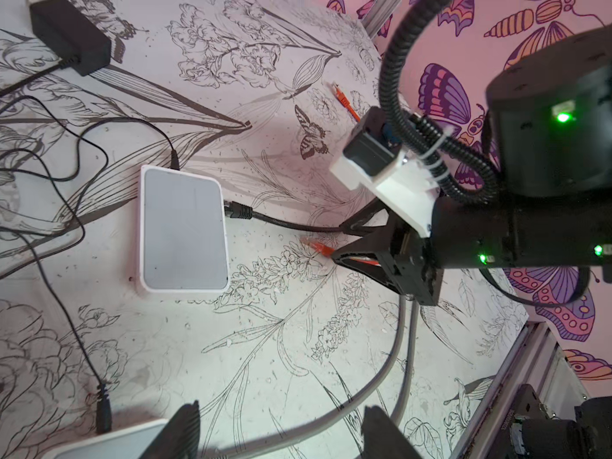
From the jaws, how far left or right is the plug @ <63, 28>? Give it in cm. 17.7 left
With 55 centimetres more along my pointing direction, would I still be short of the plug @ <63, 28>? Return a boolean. False
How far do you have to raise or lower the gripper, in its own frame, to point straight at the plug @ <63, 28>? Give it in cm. 13.7 up
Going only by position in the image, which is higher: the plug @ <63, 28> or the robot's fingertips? The plug @ <63, 28>
